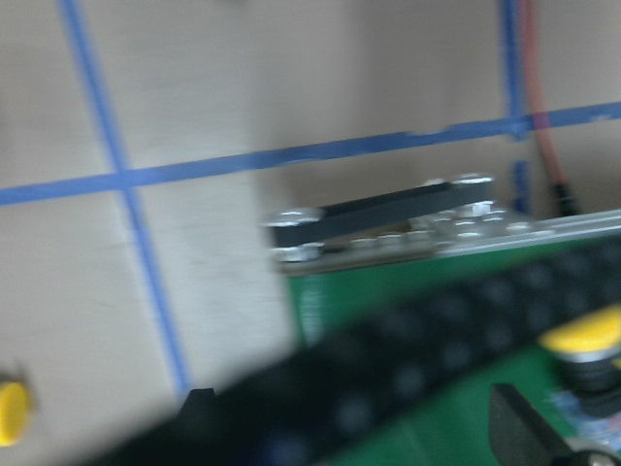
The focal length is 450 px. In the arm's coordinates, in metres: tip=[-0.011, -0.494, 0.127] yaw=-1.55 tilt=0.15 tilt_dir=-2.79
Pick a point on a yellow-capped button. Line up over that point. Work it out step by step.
Yellow-capped button: pixel (16, 407)
Going straight down, the gripper lands at: (332, 319)
Gap right in the picture ~ -0.205 m
Gap up in the picture ~ -0.085 m
Picture right, in the arm's axes = (cos(yaw), sin(yaw)) = (cos(-1.55), sin(-1.55)) = (0.021, -1.000)
Picture up, in the arm's axes = (-sin(yaw), cos(yaw)) = (1.000, 0.021)
Move = gap right * picture right + gap up * picture up = -0.205 * (0.021, -1.000) + (-0.085) * (1.000, 0.021) = (-0.089, 0.203) m
Target = tip + move = (-0.011, -0.494) + (-0.089, 0.203) = (-0.100, -0.291) m
Length of the move = sqrt((-0.089)**2 + 0.203**2) = 0.222 m
Lined up to begin with (within 0.02 m)? 0.222 >= 0.02, so no
